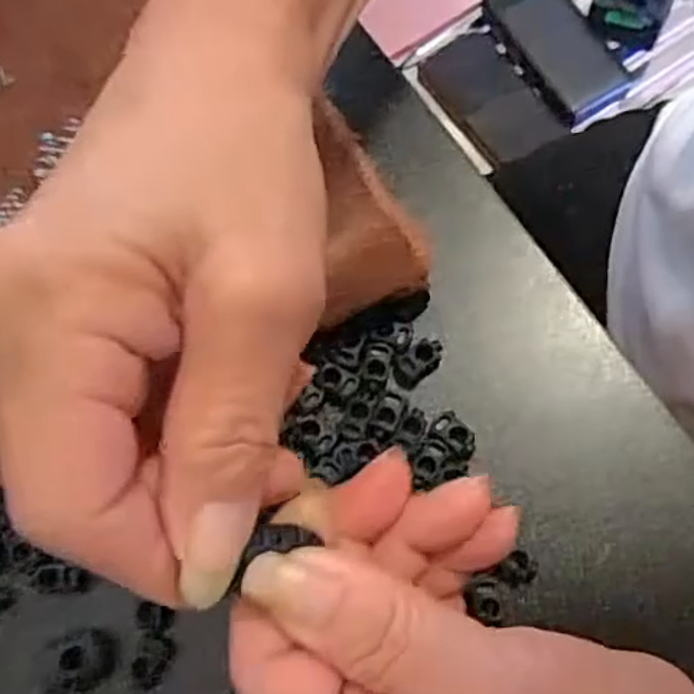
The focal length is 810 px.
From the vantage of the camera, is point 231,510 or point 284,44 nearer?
point 231,510

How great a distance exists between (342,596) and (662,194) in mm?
293

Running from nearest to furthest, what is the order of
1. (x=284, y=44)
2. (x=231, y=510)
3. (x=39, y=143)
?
(x=231, y=510) → (x=284, y=44) → (x=39, y=143)

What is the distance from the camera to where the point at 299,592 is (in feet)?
0.544

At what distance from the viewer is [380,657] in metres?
0.159

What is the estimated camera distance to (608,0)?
776 mm

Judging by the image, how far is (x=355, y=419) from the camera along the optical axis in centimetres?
25.9

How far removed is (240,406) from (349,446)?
0.103m

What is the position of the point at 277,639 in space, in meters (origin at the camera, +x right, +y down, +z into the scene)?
(-0.015, 0.064, 0.170)

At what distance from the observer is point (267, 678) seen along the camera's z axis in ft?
0.547

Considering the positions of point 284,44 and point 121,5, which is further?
point 121,5

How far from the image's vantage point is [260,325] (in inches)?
6.05

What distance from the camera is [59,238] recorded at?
143mm

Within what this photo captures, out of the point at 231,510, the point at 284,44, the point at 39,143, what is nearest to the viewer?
the point at 231,510

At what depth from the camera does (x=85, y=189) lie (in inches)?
5.97

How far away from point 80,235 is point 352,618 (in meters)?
0.091

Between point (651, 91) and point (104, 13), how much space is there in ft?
2.056

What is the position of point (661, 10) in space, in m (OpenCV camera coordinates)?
(0.289, -0.303, 0.770)

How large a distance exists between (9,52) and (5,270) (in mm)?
212

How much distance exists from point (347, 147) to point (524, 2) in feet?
1.983

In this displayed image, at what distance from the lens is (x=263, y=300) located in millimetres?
154

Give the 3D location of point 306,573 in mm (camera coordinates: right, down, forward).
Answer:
(-9, 49, 168)
